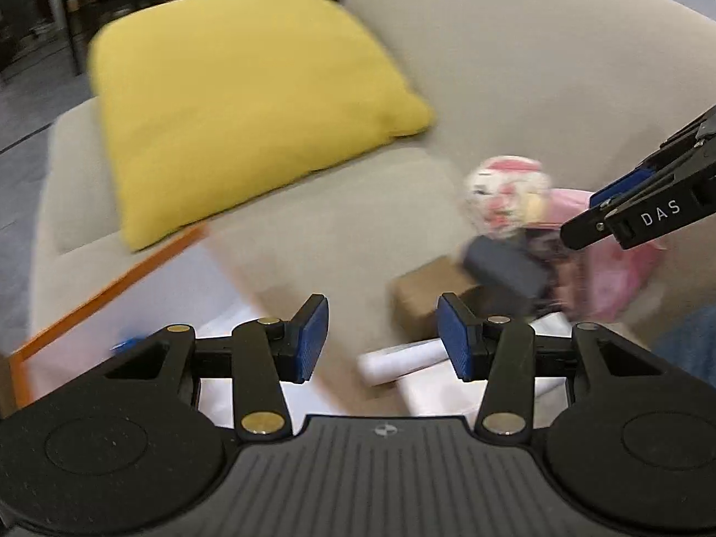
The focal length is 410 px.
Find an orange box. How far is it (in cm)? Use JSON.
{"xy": [115, 296], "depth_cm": 25.3}
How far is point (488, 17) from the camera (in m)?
0.42
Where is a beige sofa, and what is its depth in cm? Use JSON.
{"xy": [547, 58], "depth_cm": 37.2}
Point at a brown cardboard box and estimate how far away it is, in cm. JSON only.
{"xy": [426, 289], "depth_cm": 30.4}
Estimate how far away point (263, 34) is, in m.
0.49
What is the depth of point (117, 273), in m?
0.42
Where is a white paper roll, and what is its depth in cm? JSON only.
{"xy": [404, 361], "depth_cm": 29.1}
